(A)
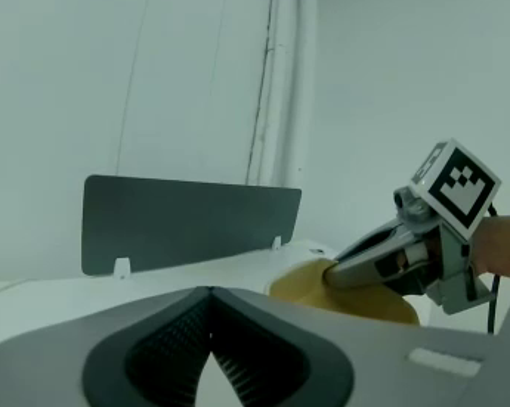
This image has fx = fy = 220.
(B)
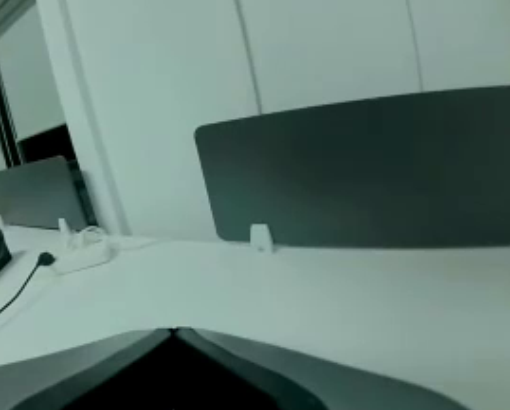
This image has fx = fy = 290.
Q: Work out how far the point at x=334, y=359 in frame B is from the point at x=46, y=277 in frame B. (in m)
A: About 0.606 m.
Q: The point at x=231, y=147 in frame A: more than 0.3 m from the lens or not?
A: Yep.
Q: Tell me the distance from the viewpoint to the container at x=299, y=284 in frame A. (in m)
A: About 0.233 m.
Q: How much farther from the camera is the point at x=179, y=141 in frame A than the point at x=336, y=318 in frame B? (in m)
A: 0.240 m.
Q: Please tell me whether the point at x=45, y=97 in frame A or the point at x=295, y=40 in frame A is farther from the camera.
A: The point at x=295, y=40 in frame A.
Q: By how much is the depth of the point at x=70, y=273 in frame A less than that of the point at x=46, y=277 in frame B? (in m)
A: 0.079 m.
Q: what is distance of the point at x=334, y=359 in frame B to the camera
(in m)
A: About 0.322 m.
